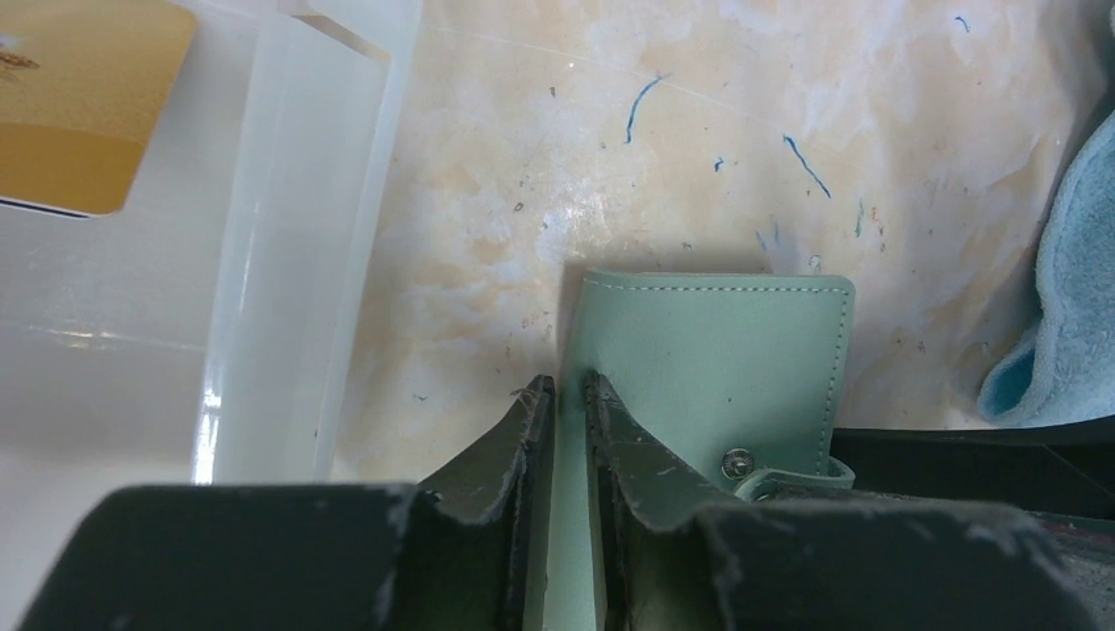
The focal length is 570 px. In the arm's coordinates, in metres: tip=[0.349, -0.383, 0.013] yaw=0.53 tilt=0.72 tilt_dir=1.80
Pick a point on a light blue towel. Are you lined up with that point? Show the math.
Light blue towel: pixel (1051, 381)
Where the gripper would land if lowered vertically: (566, 389)
Error right in the image ≈ 0.160 m
Error up in the image ≈ -0.008 m
Image right, in the arm's axes = (cos(yaw), sin(yaw)) = (cos(0.53), sin(0.53)) = (0.863, 0.506)
Image up, in the arm's axes = (-sin(yaw), cos(yaw)) = (-0.506, 0.863)
Move = error right × image right + error up × image up = 0.160 × (0.863, 0.506) + (-0.008) × (-0.506, 0.863) = (0.142, 0.074) m
New position = tip + move = (0.349, -0.383) + (0.142, 0.074) = (0.491, -0.309) m
Distance to move = √(0.142² + 0.074²) = 0.160 m
Lined up (within 0.02 m)? 0.160 ≥ 0.02, so no
